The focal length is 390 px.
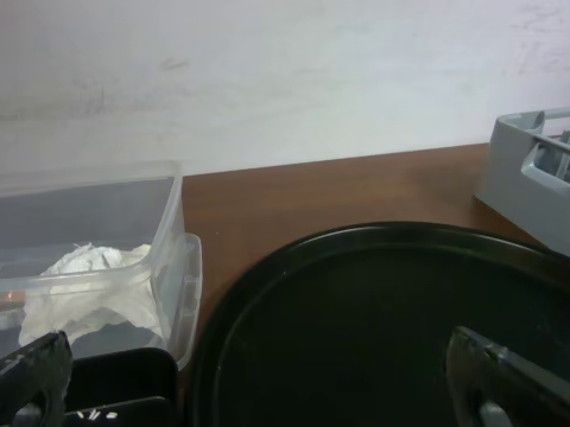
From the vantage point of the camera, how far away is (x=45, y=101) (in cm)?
51.7

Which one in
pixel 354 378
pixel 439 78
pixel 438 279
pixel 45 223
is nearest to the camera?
pixel 354 378

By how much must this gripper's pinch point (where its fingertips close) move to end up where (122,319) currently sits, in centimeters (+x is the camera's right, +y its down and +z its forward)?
(-11.8, 4.7, 19.3)

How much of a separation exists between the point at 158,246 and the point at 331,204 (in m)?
0.300

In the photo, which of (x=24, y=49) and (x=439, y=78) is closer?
(x=24, y=49)

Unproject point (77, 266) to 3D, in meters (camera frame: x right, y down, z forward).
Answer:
(-0.176, 0.045, 0.316)

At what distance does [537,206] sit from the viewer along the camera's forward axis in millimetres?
426

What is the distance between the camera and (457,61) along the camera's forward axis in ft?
1.983

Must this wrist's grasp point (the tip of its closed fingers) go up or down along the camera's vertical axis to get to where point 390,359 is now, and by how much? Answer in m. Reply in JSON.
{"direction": "down", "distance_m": 0.077}

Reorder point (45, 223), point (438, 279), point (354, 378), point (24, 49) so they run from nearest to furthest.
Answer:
point (354, 378) → point (438, 279) → point (45, 223) → point (24, 49)

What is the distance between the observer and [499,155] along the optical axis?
1.569ft

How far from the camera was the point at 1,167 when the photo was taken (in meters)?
0.548

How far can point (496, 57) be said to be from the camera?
61.4 cm

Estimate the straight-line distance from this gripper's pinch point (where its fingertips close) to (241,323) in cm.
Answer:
24.4

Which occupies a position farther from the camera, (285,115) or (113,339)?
(285,115)

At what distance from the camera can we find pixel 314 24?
21.18 inches

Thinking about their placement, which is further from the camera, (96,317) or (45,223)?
(45,223)

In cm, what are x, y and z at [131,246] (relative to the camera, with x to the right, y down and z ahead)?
(-17.3, 3.7, 42.3)

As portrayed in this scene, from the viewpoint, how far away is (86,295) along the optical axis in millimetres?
284

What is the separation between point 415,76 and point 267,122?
0.778ft

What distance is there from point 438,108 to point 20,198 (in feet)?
1.976

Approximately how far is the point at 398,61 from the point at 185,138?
1.116ft

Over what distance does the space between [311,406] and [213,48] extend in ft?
1.518

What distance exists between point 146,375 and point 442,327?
233mm

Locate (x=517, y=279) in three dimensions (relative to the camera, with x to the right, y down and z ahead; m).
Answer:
(0.216, 0.062, 0.370)

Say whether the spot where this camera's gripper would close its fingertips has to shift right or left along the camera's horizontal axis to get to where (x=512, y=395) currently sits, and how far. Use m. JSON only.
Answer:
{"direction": "right", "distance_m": 0.049}

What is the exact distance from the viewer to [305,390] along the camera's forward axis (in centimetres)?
27.4
